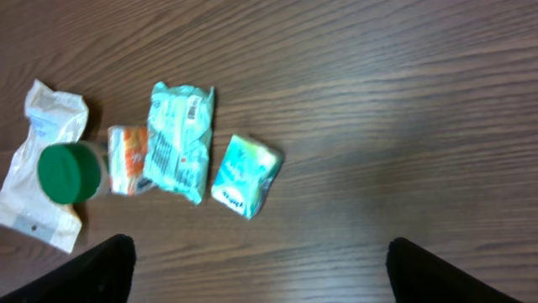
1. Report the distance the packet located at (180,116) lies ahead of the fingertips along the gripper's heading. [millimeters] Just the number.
218
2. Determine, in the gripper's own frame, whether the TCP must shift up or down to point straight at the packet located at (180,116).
down
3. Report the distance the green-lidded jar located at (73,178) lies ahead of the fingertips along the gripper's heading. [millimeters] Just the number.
168
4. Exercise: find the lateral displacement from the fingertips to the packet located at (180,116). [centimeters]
left 9.7
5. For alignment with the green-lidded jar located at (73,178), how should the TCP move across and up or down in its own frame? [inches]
left 7.9 and down 2.8
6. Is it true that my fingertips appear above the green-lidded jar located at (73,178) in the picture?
no
